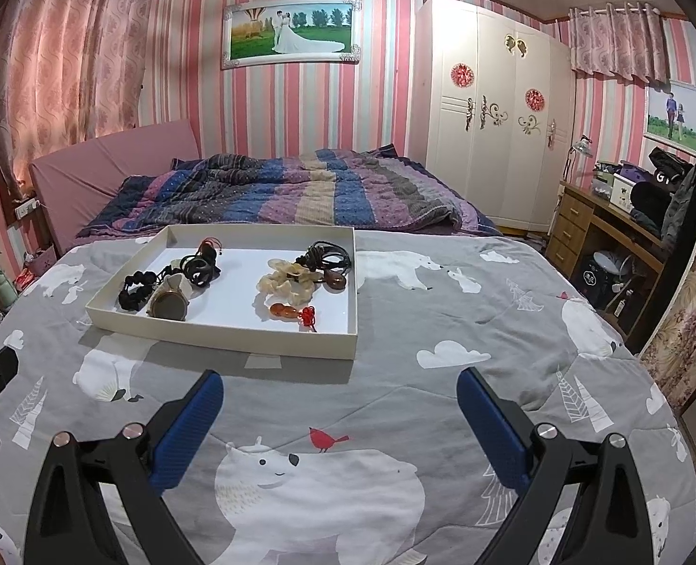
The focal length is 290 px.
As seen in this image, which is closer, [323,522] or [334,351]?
[323,522]

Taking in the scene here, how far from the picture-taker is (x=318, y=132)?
264.7 cm

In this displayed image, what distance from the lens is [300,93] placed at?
7.896 ft

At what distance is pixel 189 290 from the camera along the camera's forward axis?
1.035 feet

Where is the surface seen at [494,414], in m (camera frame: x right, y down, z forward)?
(0.048, 0.042, 0.079)

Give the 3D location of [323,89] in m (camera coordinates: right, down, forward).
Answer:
(-0.221, -1.884, 2.401)

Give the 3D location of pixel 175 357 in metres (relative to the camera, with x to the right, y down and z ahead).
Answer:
(-0.176, 0.077, 0.255)

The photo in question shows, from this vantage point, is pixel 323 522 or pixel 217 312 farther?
pixel 217 312

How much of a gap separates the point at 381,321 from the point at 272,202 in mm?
1139

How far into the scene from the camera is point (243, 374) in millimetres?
250

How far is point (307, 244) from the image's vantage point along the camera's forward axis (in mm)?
453

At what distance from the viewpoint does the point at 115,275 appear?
0.310 metres

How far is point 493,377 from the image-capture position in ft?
0.851

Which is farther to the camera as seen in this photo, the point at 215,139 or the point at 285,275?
the point at 215,139

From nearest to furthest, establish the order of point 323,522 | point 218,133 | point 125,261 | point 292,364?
point 323,522 → point 292,364 → point 125,261 → point 218,133

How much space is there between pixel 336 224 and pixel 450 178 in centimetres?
165.9

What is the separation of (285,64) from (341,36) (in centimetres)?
61.8

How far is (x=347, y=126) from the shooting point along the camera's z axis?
2631 millimetres

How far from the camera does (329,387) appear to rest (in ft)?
0.812

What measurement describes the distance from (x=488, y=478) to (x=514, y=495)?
1.14 inches

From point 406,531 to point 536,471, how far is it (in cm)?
15.2

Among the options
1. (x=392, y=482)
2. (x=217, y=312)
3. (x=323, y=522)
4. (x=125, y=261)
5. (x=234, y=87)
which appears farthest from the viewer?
(x=234, y=87)

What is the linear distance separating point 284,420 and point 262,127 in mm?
3005
